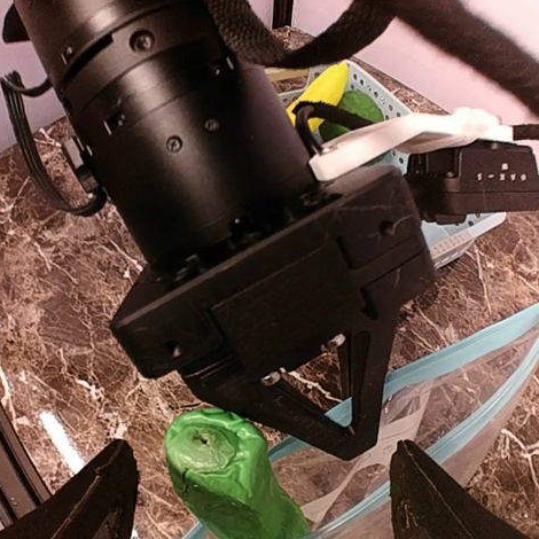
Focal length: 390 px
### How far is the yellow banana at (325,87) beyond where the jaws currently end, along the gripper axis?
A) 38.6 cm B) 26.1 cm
A

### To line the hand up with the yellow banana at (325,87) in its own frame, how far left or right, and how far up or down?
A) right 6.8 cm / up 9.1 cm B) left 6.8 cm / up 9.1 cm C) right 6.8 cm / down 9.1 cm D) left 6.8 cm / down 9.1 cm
A

